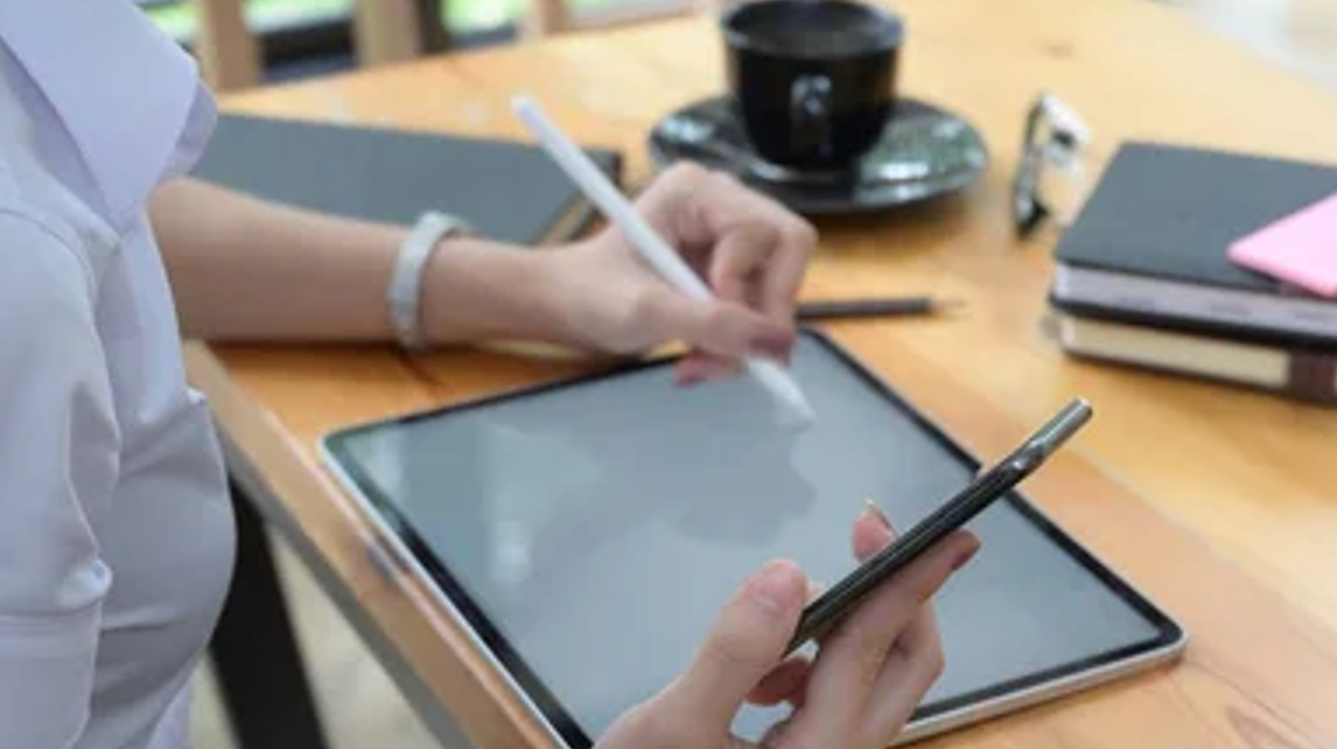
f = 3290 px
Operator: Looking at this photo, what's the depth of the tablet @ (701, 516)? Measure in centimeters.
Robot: around 112.2 cm
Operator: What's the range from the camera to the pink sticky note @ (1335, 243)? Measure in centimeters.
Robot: around 122.3 cm
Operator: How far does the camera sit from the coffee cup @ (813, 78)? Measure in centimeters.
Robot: around 131.0 cm
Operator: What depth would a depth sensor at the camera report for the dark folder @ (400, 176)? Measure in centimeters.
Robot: around 132.9 cm
